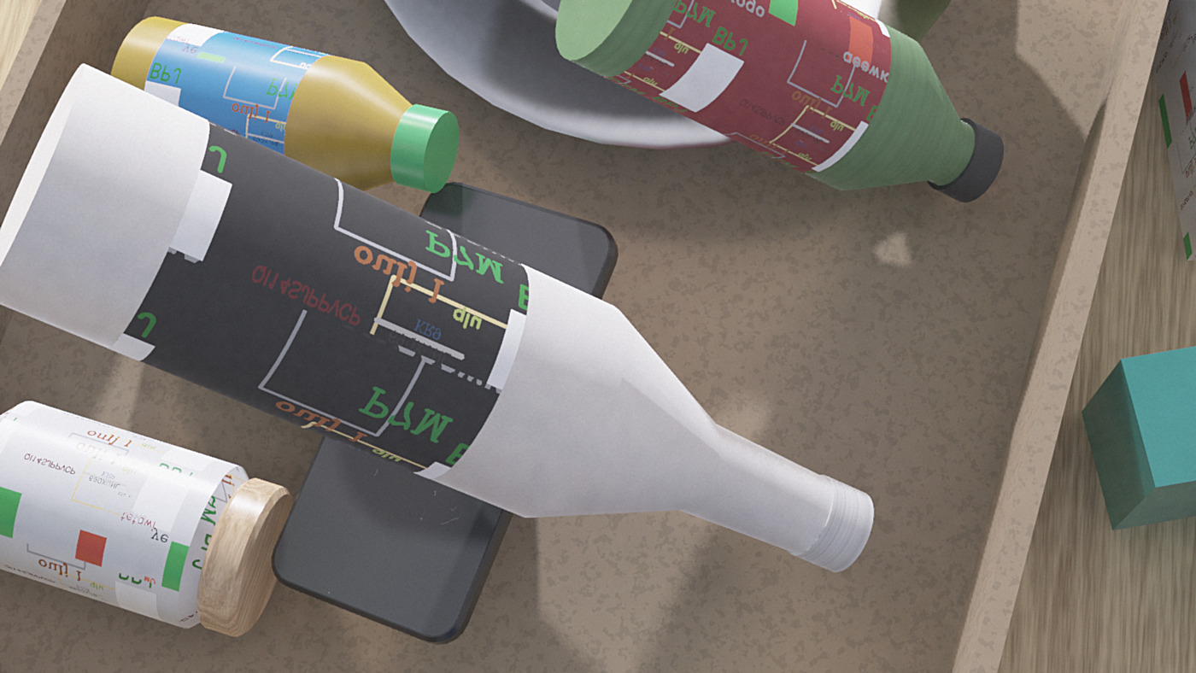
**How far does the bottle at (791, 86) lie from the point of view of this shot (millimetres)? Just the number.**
698

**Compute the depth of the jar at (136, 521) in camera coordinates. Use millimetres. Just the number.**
689

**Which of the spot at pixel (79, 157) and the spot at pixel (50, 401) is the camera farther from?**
spot at pixel (50, 401)

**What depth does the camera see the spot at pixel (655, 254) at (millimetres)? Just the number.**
783

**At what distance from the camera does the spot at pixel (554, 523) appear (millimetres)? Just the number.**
749

